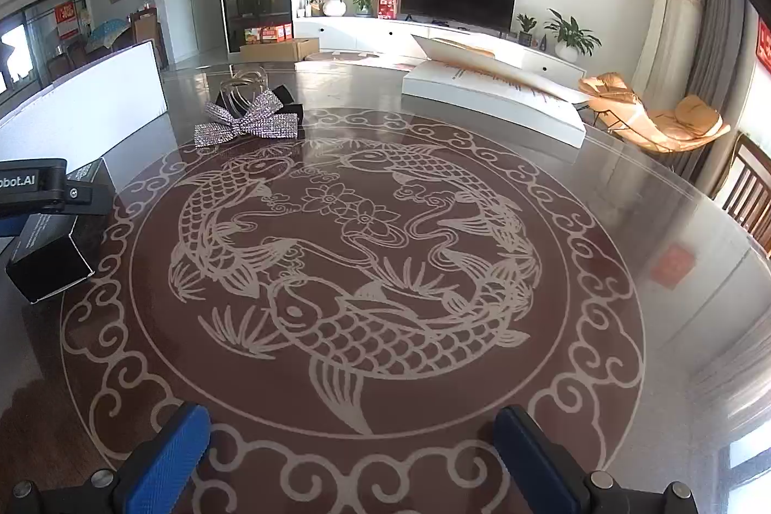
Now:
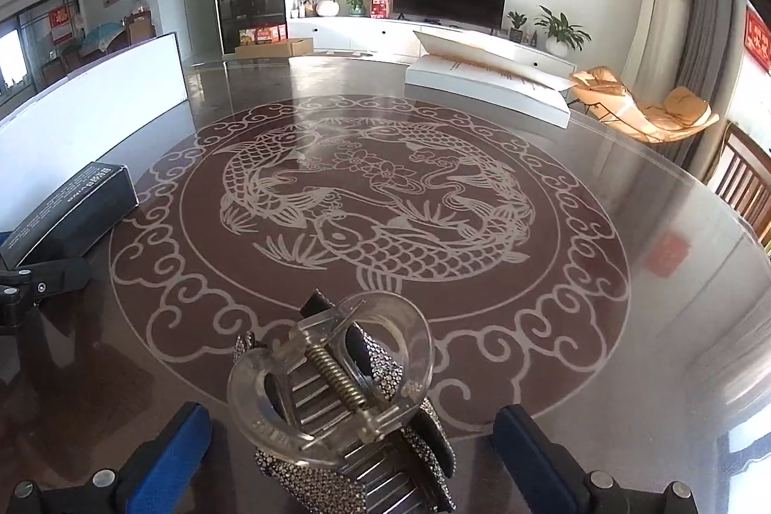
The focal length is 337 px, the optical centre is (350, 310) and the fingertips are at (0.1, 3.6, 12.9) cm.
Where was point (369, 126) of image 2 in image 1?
[352, 150]
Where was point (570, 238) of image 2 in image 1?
[581, 304]
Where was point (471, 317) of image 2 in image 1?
[444, 429]
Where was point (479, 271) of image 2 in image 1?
[463, 363]
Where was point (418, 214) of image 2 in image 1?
[396, 279]
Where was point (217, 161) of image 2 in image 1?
[177, 197]
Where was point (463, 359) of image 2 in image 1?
[426, 485]
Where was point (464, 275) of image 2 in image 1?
[443, 369]
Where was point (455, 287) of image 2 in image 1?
[430, 385]
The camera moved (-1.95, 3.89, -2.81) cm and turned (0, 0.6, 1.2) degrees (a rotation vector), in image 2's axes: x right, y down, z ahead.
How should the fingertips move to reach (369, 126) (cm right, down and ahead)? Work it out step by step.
In image 1: (352, 150)
Lens distortion: too large to triangulate
Depth ≈ 25.3 cm
Right of the camera ≈ 1.6 cm
Down from the camera ≈ -15.5 cm
From the fingertips = (right, down, depth) - fingertips = (1.6, -15.5, 25.3) - (0.1, 3.6, 12.9) = (1.5, -19.1, 12.4) cm
Would closing now pinch that exact spot? no
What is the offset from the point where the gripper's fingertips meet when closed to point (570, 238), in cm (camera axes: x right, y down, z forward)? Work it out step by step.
In image 1: (581, 304)
Lens distortion: too large to triangulate
Depth ≈ 17.5 cm
Right of the camera ≈ 13.8 cm
Down from the camera ≈ -4.5 cm
From the fingertips = (right, down, depth) - fingertips = (13.8, -4.5, 17.5) - (0.1, 3.6, 12.9) = (13.7, -8.1, 4.6) cm
Would closing now pinch that exact spot? no
